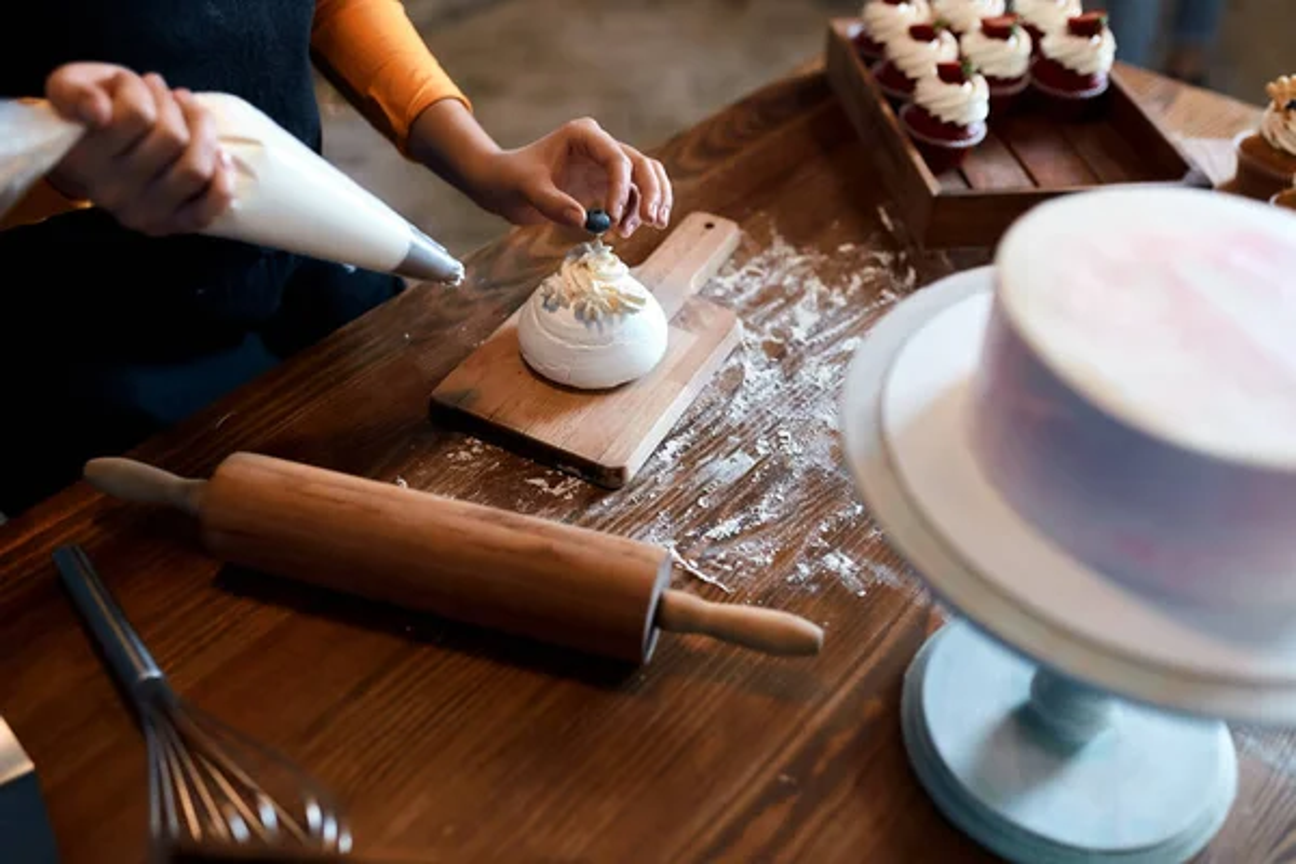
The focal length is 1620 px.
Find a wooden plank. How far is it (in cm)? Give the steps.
Pixel: (605, 413)
Opposite edges: (489, 439), (737, 243)
Size in pixels = sqrt((737 - 489)^2 + (439 - 243)^2) = 316 px
Physical size ≈ 19.5 cm
Depth = focal length * physical size / size in pixels = 1620 * 19.5 / 316 = 100.0 cm
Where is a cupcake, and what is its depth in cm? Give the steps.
Pixel: (947, 115)
Opposite edges: (932, 171), (964, 61)
Size in pixels = sqrt((964 - 932)^2 + (171 - 61)^2) = 115 px
Physical size ≈ 8.5 cm
Depth = focal length * physical size / size in pixels = 1620 * 8.5 / 115 = 119.7 cm
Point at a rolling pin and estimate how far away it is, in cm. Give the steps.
Pixel: (448, 558)
Opposite edges: (85, 474), (817, 642)
Size in pixels = sqrt((817 - 85)^2 + (642 - 474)^2) = 751 px
Physical size ≈ 39.8 cm
Depth = focal length * physical size / size in pixels = 1620 * 39.8 / 751 = 85.9 cm
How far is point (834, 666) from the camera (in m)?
0.869
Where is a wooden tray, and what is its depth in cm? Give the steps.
Pixel: (1005, 156)
Opposite edges: (858, 130), (1208, 182)
Size in pixels = sqrt((1208 - 858)^2 + (182 - 130)^2) = 354 px
Physical size ≈ 26.5 cm
Depth = focal length * physical size / size in pixels = 1620 * 26.5 / 354 = 121.3 cm
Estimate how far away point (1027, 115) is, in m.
1.283
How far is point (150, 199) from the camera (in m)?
0.843
